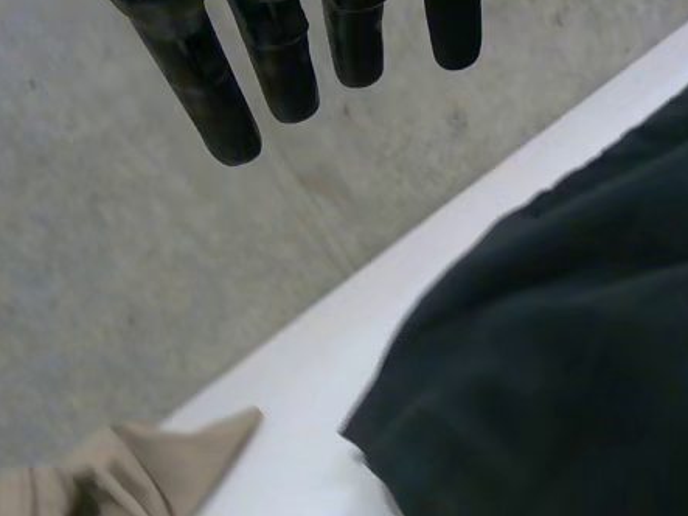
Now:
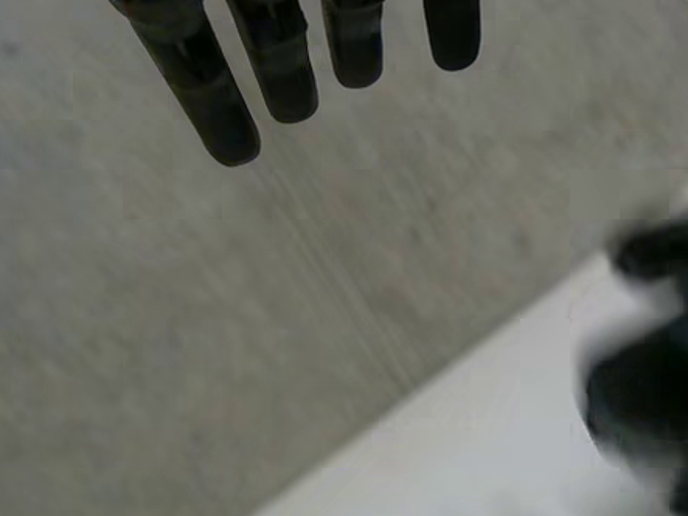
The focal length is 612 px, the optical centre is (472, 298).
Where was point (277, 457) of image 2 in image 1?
[217, 337]
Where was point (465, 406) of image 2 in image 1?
[400, 277]
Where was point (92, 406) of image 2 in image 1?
[17, 288]
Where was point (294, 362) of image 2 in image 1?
[228, 243]
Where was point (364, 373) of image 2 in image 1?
[301, 254]
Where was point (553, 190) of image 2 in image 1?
[489, 68]
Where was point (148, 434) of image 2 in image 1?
[81, 315]
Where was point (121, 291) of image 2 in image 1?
[36, 168]
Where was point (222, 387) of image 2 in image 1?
[155, 268]
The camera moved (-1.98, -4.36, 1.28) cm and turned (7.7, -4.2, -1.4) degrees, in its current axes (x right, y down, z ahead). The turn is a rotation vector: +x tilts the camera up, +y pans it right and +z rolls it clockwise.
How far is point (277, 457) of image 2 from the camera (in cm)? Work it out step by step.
In image 1: (217, 337)
Lens distortion: small
Without the rotation = (217, 337) rotated by (-7.7, 4.2, 1.4) degrees = (263, 413)
Disparity in y = 413 - 457 = -44 px
Pixels from centre = 413 - 298 = 115 px
Depth = (focal length * move down - pixels from centre * move ahead) / disparity = (612 * (-4.36) - 115 * 1.28) / (-44) = (-2668.32 - 147.2) / (-44) = -2815.52 / (-44) = 64.0 cm
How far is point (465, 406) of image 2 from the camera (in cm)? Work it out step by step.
In image 1: (400, 277)
Lens distortion: small
Without the rotation = (400, 277) rotated by (-7.7, 4.2, 1.4) degrees = (445, 358)
Disparity in y = 358 - 406 = -48 px
Pixels from centre = 358 - 298 = 60 px
Depth = (focal length * move down - pixels from centre * move ahead) / disparity = (612 * (-4.36) - 60 * 1.28) / (-48) = (-2668.32 - 76.8) / (-48) = -2745.12 / (-48) = 57.2 cm
